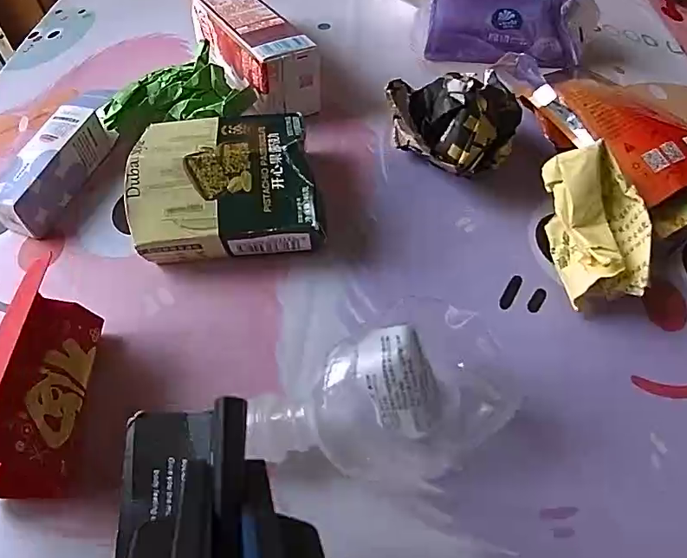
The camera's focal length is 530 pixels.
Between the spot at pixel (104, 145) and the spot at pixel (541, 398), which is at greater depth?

the spot at pixel (104, 145)

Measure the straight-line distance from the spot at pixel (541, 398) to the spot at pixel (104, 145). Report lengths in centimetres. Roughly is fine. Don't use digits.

thirty centimetres

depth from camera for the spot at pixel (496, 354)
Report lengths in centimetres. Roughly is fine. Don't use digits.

twenty-four centimetres

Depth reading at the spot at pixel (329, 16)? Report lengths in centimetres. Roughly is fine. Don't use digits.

forty-one centimetres

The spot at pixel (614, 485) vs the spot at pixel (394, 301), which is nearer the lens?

the spot at pixel (614, 485)

